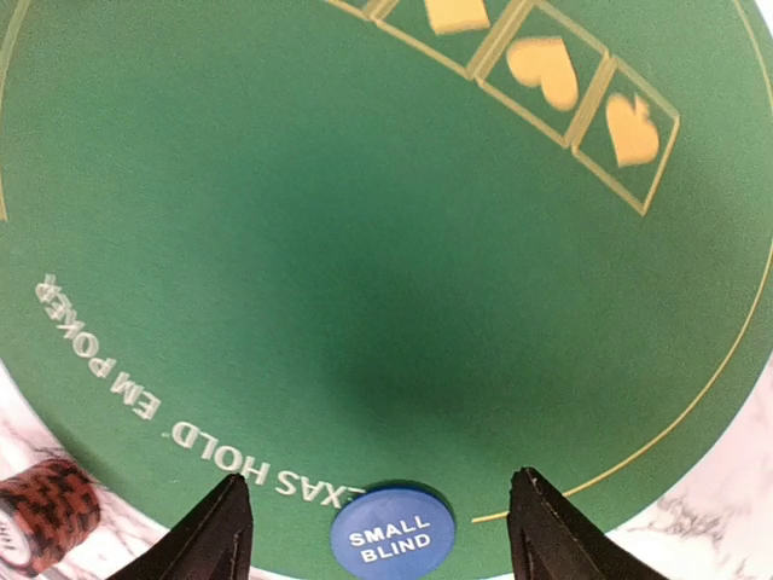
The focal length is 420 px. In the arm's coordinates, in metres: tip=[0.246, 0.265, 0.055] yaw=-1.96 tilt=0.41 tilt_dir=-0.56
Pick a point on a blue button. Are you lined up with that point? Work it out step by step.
Blue button: at (393, 534)
Where the gripper would land: (369, 426)
Gap right in the image ≈ 0.008 m
Gap up in the image ≈ -0.045 m
Image right, in the arm's axes = (cos(yaw), sin(yaw)) = (cos(-1.96), sin(-1.96)) = (-0.379, -0.925)
Image up, in the arm's axes = (-sin(yaw), cos(yaw)) = (0.925, -0.379)
Move = gap right · image right + gap up · image up = 0.008 · (-0.379, -0.925) + (-0.045) · (0.925, -0.379) = (-0.045, 0.010) m
Target = tip + move = (0.246, 0.265) + (-0.045, 0.010) = (0.201, 0.275) m
Distance to move = √((-0.045)² + 0.010²) = 0.046 m
Lined up (within 0.02 m)? 0.046 ≥ 0.02, so no
